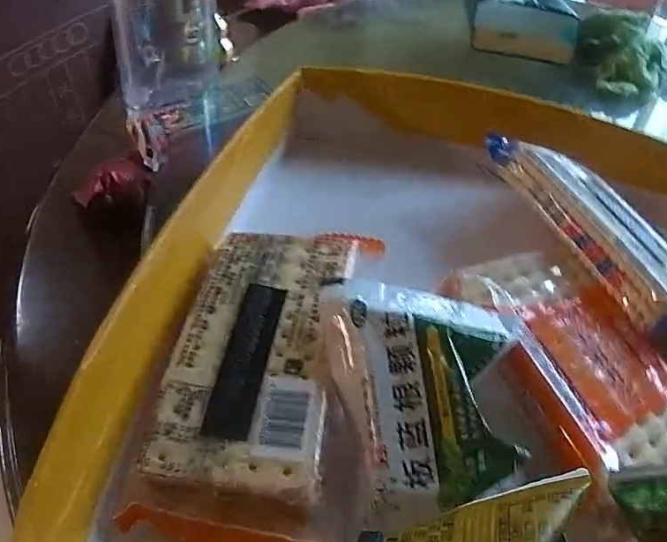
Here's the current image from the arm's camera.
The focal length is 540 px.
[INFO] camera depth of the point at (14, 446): 21 centimeters
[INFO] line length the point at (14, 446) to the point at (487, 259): 23 centimeters
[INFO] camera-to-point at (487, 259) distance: 22 centimeters
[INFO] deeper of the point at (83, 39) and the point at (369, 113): the point at (83, 39)
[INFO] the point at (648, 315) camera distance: 17 centimeters
